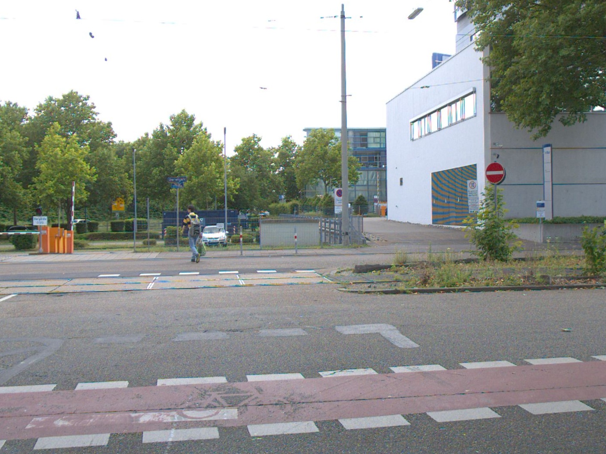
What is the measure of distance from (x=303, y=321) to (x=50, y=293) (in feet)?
23.0

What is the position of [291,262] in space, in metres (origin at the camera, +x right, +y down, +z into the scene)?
(-0.35, 1.07, 22.40)

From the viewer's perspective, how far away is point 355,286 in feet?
48.9

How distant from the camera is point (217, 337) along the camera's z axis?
28.1 ft

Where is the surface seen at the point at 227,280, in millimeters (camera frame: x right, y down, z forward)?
(-1735, 1178, 16361)

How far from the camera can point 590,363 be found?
22.2 ft

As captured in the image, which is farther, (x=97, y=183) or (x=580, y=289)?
(x=97, y=183)

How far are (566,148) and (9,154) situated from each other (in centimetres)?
5466

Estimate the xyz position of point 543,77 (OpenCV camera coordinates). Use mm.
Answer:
(9630, -5716, 27622)

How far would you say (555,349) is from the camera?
24.6ft

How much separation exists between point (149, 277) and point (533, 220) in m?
20.3

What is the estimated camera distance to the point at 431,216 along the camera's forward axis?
47355 millimetres

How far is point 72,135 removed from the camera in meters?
79.3

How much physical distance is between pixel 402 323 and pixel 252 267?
1151 centimetres

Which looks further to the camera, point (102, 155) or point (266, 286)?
point (102, 155)

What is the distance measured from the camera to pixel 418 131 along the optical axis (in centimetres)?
4960

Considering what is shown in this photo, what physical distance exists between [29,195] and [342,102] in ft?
172

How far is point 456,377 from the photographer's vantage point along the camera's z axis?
6435mm

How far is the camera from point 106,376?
6.71m

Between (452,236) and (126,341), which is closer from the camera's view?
(126,341)

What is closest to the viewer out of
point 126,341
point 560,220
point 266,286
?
point 126,341

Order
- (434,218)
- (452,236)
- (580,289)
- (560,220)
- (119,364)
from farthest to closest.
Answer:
(434,218)
(452,236)
(560,220)
(580,289)
(119,364)

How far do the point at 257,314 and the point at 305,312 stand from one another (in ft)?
2.31
